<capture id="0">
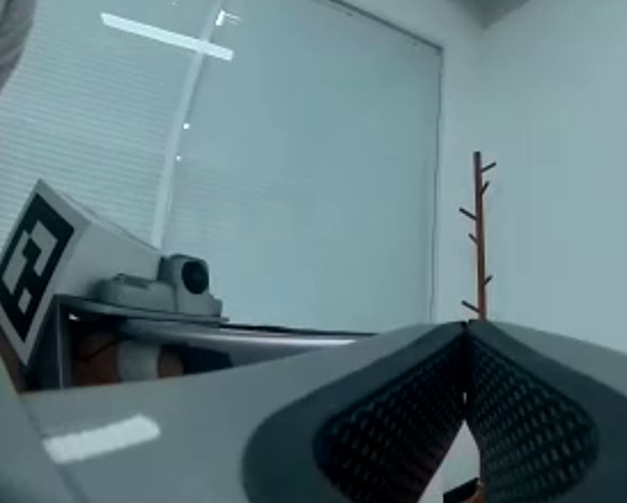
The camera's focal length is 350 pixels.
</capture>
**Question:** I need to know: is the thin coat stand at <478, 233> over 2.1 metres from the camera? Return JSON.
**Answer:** {"answer": false}

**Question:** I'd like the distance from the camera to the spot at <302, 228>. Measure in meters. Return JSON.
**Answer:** {"answer_m": 1.55}

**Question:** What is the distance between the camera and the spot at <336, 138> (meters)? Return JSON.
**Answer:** {"answer_m": 1.56}

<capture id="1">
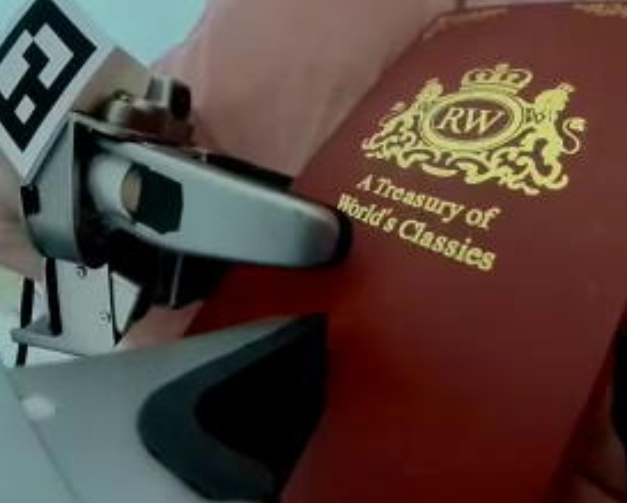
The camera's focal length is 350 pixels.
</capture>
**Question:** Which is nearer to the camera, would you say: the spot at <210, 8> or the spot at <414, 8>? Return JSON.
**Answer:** {"answer": "spot at <414, 8>"}

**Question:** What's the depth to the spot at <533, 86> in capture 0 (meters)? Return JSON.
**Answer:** {"answer_m": 1.36}

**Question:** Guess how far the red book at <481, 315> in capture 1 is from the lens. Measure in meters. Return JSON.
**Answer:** {"answer_m": 0.10}

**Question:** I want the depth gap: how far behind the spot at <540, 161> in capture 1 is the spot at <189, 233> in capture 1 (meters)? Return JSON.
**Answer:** {"answer_m": 0.05}

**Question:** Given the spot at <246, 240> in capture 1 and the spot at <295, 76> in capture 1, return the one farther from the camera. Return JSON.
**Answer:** {"answer": "spot at <295, 76> in capture 1"}

